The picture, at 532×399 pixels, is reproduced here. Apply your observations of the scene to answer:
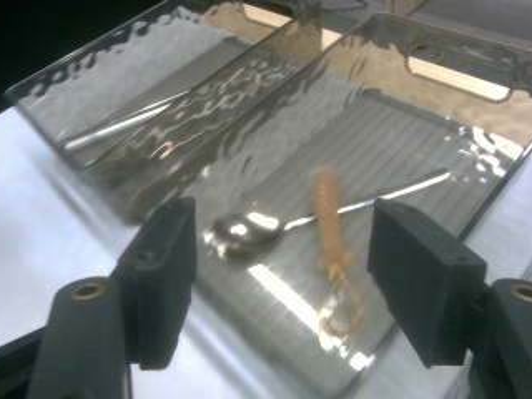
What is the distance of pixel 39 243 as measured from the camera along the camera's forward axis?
0.296m

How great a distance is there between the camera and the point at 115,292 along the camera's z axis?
0.209 feet

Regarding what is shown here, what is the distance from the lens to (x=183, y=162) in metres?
0.227

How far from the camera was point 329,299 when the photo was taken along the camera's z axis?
0.237m

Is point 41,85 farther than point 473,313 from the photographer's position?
Yes

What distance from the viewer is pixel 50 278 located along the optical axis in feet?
0.898

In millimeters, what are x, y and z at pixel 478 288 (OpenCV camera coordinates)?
(41, 17, 71)

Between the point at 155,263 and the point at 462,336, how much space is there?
62 millimetres

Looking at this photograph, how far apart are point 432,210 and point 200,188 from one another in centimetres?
17.0

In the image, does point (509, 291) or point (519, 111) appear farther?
point (519, 111)

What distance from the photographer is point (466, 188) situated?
0.277 m

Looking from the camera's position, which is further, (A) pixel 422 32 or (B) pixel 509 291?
(A) pixel 422 32

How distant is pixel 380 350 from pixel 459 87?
0.218 m

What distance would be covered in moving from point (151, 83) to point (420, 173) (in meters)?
0.301

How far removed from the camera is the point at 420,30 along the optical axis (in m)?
0.290

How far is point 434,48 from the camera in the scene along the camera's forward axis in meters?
0.292

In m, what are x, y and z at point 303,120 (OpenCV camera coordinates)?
(0.031, -0.066, 0.305)

